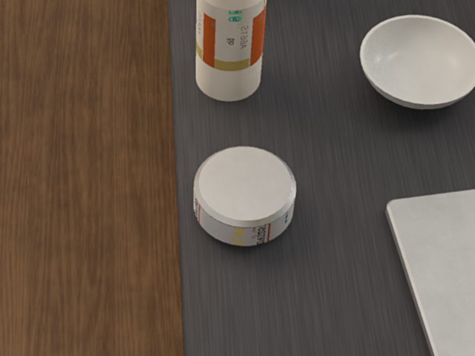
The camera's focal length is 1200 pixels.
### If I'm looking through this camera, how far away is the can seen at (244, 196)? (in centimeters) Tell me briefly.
98.4 cm from the camera.

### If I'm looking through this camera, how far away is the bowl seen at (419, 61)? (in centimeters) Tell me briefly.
112.8 cm from the camera.

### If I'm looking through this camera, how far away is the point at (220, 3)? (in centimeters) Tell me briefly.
100.0 cm from the camera.

